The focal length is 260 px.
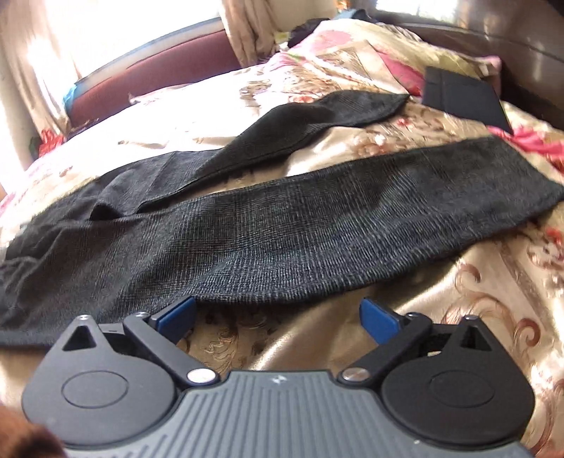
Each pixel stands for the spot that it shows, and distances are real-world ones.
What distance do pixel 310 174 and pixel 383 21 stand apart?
39.07 inches

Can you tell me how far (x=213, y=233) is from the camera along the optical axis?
23.0 cm

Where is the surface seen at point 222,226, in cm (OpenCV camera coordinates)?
(-5.1, -1.0, 23.5)

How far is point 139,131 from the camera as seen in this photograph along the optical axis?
1.982 feet

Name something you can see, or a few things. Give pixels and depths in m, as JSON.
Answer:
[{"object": "bed", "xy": [431, 294], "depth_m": 0.138}]

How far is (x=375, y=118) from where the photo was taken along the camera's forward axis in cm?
33.4

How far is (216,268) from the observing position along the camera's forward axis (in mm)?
204

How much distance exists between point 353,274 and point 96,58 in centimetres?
278.9

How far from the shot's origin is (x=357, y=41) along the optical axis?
0.540 m

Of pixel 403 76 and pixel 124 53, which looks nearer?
pixel 403 76

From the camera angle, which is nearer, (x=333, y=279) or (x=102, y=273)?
(x=333, y=279)

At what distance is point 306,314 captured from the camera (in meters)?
0.154

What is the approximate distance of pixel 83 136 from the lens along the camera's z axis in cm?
95.0

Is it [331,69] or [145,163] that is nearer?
[145,163]

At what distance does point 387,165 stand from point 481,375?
23.4cm

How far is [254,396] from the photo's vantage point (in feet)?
0.164

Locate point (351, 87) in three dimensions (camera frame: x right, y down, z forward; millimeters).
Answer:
(148, -305, 461)

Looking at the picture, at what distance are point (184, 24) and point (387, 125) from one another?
7.597 ft
